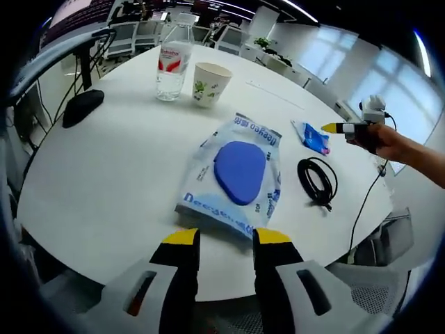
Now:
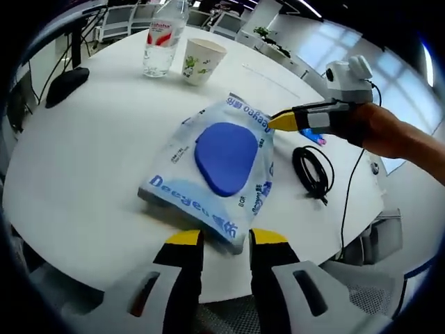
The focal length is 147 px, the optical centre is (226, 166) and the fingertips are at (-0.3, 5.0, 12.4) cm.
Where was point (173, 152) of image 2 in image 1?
[197, 172]
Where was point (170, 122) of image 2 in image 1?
[188, 144]
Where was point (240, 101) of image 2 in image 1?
[246, 119]
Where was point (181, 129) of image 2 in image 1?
[201, 151]
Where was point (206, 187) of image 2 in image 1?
[227, 198]
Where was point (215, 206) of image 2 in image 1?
[237, 213]
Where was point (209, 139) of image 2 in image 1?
[225, 158]
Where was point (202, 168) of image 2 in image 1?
[222, 183]
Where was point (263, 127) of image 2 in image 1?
[269, 141]
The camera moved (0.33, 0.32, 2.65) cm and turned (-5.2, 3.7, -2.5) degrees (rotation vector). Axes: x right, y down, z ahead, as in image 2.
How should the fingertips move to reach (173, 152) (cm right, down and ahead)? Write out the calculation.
In image 1: (197, 172)
Lens distortion: too large to triangulate
Estimated depth ≈ 14.2 cm
Right of the camera ≈ -5.4 cm
Down from the camera ≈ -1.3 cm
Offset = (right, down, depth) - fingertips = (-5.4, -1.3, 14.2) - (-0.3, 5.0, 12.4) = (-5.1, -6.3, 1.8) cm
If I closed now, would that point be between the fingertips? no
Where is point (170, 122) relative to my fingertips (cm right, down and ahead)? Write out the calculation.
In image 1: (188, 144)
Lens distortion: small
With the camera's turn undone = (188, 144) rotated by (5.2, -3.7, 2.5) degrees = (178, 128)
Parallax in x = 178 - 170 = 8 px, too small to triangulate
Estimated depth ≈ 17.2 cm
Right of the camera ≈ -7.1 cm
Down from the camera ≈ -5.6 cm
Offset = (right, down, depth) - fingertips = (-7.1, -5.6, 17.2) - (-0.3, 5.0, 12.4) = (-6.8, -10.6, 4.8) cm
If I closed now, would that point be between the fingertips? no
